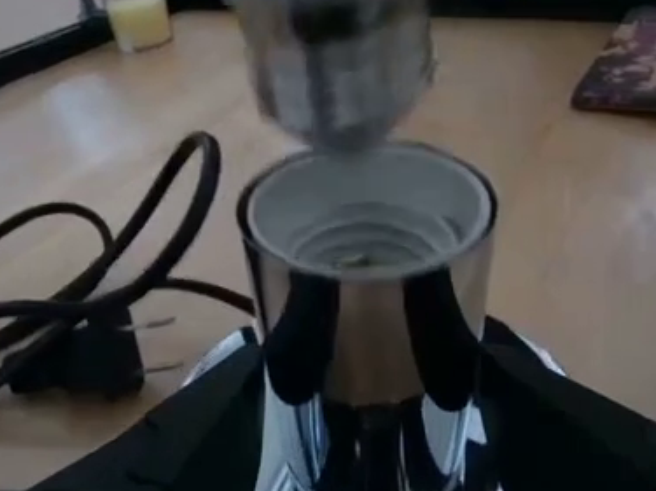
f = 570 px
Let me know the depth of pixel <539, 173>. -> 25.0 cm
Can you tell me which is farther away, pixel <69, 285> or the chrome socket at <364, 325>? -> pixel <69, 285>
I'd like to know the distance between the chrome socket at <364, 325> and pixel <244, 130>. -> 25.7 cm
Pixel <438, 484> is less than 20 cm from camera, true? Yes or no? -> yes
